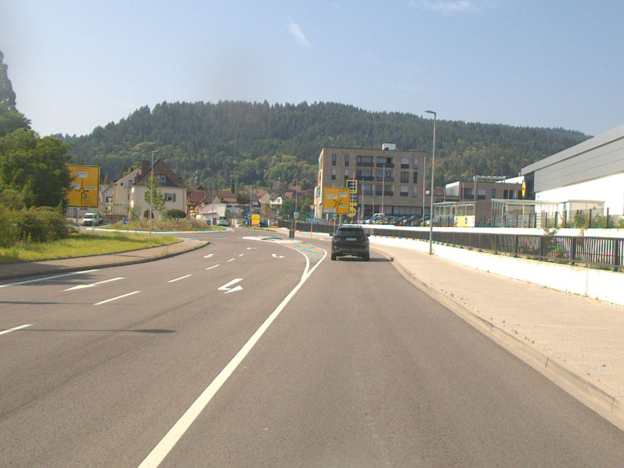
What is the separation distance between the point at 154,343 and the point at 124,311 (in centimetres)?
413

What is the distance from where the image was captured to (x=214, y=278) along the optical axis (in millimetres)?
22787

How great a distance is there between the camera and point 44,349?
9.42 metres

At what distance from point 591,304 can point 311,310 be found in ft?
18.6

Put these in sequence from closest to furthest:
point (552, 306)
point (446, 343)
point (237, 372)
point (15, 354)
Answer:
point (237, 372) < point (15, 354) < point (446, 343) < point (552, 306)

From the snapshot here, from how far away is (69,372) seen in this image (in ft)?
26.0

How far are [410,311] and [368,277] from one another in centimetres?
983

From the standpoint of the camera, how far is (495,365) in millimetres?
8344

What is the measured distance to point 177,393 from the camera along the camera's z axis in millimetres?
6889

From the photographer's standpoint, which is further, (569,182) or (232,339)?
(569,182)

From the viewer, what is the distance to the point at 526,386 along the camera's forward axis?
718 cm

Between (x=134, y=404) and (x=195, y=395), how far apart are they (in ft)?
1.97

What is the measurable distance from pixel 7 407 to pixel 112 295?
10.7 m

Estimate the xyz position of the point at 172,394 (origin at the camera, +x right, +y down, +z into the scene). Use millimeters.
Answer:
(-1298, 1422, 6862)

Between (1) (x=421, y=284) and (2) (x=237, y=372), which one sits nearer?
(2) (x=237, y=372)

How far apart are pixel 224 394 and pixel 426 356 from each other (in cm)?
298

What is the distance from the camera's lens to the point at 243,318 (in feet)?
41.4

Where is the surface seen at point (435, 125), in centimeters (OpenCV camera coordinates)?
(729, -612, 4245)

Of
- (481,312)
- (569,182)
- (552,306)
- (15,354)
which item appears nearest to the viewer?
(15,354)

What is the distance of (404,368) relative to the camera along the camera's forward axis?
8.17 meters

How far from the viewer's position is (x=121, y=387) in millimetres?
7115

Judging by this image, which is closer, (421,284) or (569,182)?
(421,284)

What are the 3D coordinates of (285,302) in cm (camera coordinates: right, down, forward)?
(-55, 137, 1536)
